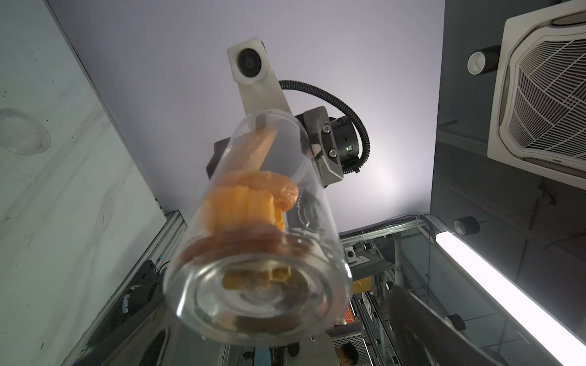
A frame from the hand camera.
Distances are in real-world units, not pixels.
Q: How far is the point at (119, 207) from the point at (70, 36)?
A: 42.8 cm
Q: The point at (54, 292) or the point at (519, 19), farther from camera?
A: the point at (519, 19)
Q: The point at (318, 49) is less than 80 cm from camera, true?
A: yes
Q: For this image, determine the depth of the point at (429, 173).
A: 75.3 cm
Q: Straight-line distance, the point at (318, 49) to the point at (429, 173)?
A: 56.8 cm
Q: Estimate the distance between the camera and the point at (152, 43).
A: 54.4 cm
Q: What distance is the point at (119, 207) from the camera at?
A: 51.4 cm
